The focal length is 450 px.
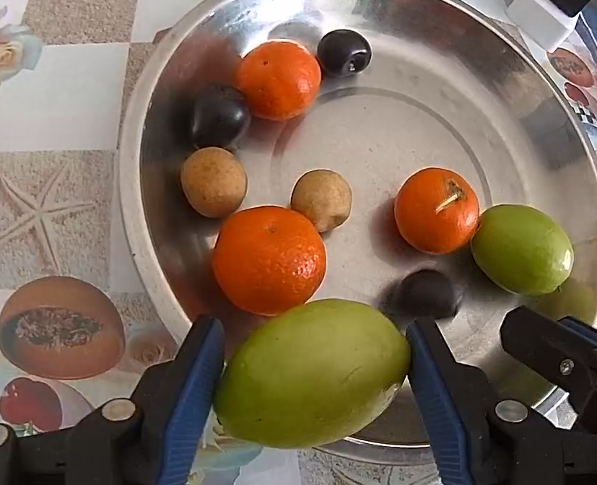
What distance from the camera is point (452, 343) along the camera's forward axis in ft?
0.617

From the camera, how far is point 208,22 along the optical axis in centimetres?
17.3

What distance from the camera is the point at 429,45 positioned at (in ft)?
0.756

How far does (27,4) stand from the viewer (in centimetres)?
18.8

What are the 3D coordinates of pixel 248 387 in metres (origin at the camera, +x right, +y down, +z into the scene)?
(-0.012, 0.036, 0.104)

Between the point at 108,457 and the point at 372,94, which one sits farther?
the point at 372,94

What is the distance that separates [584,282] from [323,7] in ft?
0.642

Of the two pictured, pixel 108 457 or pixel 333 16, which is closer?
pixel 108 457

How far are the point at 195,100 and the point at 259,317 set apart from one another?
89mm

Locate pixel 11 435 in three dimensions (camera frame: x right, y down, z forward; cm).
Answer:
(-5.6, 3.9, 6.8)

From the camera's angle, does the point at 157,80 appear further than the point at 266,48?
No

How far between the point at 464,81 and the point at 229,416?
22.0cm

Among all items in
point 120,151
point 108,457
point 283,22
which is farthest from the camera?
point 283,22

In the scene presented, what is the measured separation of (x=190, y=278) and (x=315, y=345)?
0.065 metres

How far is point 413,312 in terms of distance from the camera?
188mm

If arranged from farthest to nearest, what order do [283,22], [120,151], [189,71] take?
[283,22]
[189,71]
[120,151]

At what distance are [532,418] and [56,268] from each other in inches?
6.54

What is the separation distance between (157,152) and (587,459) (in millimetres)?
162

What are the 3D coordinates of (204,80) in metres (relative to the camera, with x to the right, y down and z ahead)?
(-0.041, -0.070, 0.181)

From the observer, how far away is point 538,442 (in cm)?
6.7

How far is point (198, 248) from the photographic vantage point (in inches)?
6.55

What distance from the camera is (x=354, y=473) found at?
0.161m

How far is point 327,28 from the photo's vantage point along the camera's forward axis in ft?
0.710
